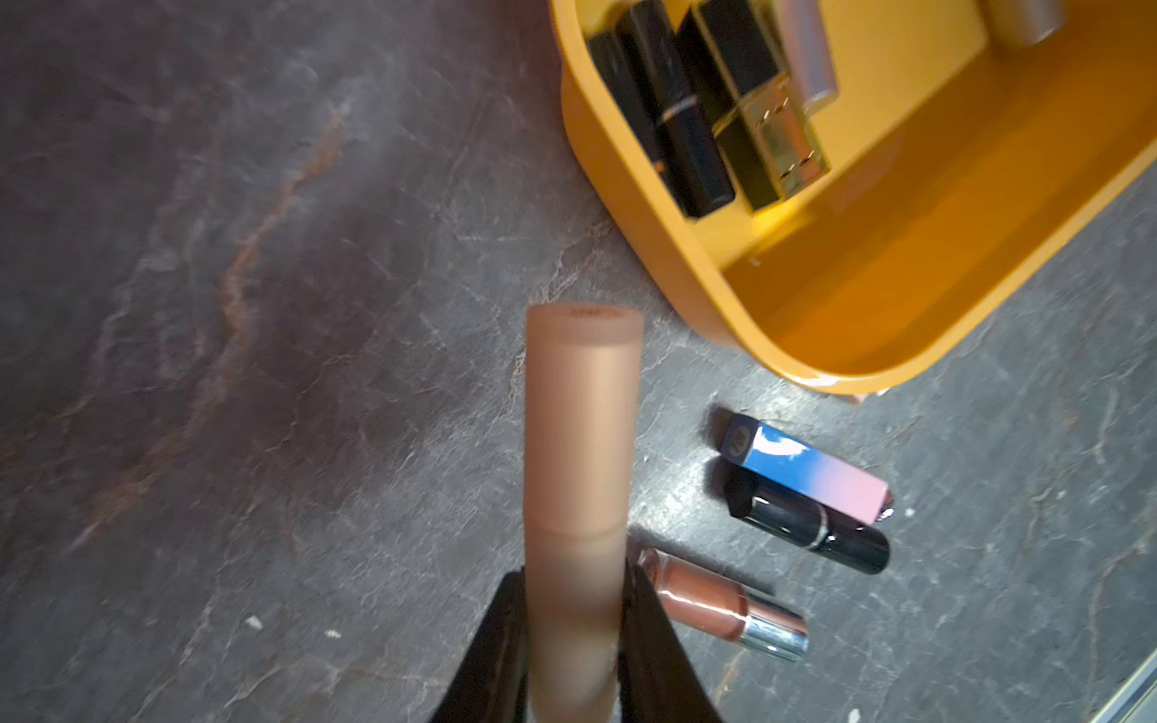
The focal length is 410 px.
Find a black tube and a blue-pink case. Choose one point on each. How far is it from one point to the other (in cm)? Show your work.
Black tube: pixel (814, 532), depth ≈ 17.4 cm
Blue-pink case: pixel (814, 469), depth ≈ 17.2 cm
Offset across the image ≈ 2.6 cm
Depth offset = 17.4 - 17.2 = 0.2 cm
Straight-line distance = √(offset across the image² + depth offset²) = √(2.6² + 0.2²) = 2.6 cm
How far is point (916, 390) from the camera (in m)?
0.201
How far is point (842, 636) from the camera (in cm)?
20.3
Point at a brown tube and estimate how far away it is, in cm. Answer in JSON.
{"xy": [721, 604], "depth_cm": 16.9}
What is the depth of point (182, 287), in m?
0.148
